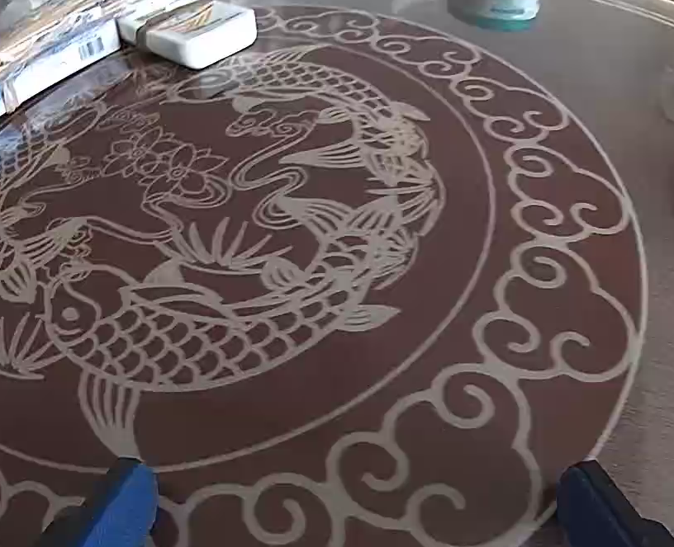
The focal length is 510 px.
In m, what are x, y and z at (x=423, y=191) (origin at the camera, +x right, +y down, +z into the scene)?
(0.030, -0.029, 0.178)

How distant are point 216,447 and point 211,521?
0.064 ft

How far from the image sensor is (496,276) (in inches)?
6.04

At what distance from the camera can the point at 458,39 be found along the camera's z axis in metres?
0.26

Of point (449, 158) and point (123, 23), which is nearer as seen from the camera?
point (449, 158)

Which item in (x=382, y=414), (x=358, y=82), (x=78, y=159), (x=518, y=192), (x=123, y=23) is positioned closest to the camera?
(x=382, y=414)

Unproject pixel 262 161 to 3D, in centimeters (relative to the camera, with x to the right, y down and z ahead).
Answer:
(-2.9, -4.4, 19.3)

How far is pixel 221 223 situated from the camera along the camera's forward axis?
17.3 cm

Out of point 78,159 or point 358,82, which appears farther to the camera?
point 358,82

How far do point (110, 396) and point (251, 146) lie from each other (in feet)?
0.37

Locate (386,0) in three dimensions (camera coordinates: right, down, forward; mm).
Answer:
(31, -180, 298)

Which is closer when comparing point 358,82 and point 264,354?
point 264,354

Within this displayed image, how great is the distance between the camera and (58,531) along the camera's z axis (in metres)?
0.08

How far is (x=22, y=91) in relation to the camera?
0.24m

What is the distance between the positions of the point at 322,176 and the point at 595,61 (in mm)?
188

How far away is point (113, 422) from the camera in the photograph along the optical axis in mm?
128

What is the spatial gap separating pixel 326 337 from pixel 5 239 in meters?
0.14

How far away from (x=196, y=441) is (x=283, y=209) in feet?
0.28

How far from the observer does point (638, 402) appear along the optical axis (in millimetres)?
124

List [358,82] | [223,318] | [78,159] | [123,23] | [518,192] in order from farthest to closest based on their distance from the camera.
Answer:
1. [123,23]
2. [358,82]
3. [78,159]
4. [518,192]
5. [223,318]

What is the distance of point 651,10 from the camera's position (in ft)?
1.06

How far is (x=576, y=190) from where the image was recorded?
17.8 centimetres

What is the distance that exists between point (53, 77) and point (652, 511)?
0.34 meters
